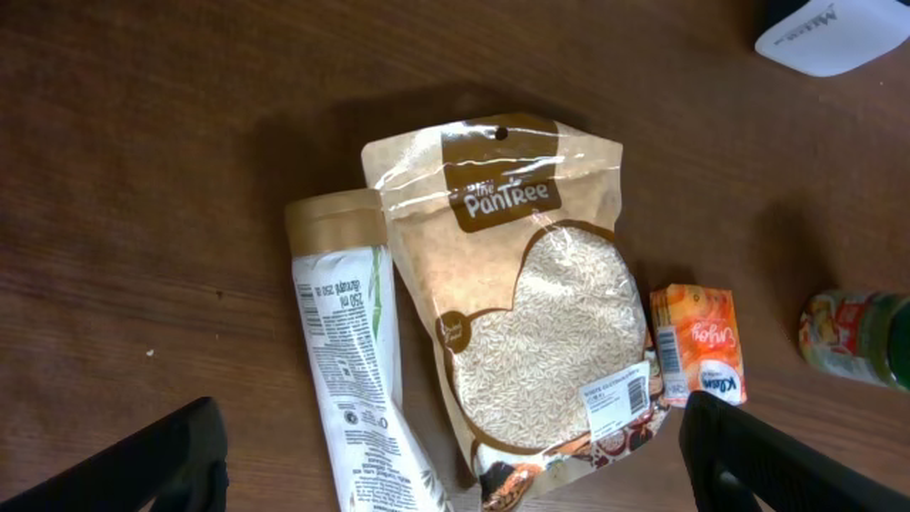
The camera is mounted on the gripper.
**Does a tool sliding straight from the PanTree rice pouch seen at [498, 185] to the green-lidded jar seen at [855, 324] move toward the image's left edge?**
no

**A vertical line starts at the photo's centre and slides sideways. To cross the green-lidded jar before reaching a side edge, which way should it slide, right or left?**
right

